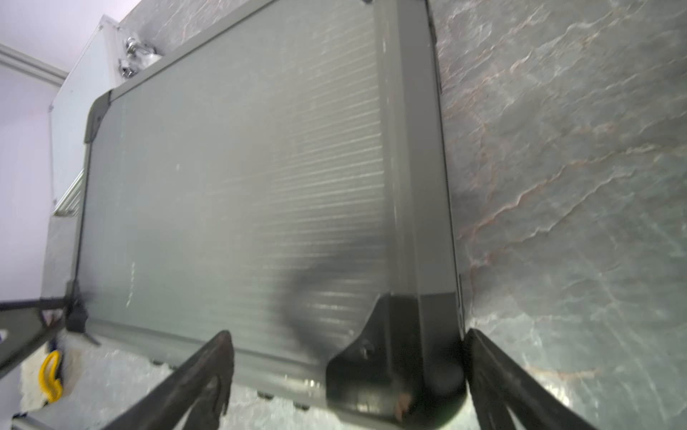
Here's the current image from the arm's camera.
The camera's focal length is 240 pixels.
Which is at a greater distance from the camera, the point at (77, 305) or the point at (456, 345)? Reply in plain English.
The point at (77, 305) is farther.
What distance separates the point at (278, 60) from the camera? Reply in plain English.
That's 13.8 centimeters.
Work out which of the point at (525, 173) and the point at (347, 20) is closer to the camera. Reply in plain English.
Pretty sure it's the point at (347, 20).
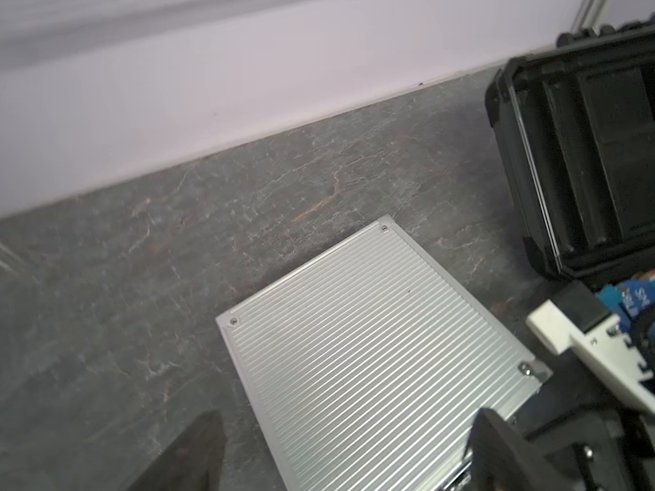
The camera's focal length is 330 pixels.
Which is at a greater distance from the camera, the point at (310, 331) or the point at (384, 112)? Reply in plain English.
The point at (384, 112) is farther.
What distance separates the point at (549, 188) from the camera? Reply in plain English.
That's 35.4 centimeters.
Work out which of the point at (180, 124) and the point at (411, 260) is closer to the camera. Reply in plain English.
Pretty sure it's the point at (411, 260).
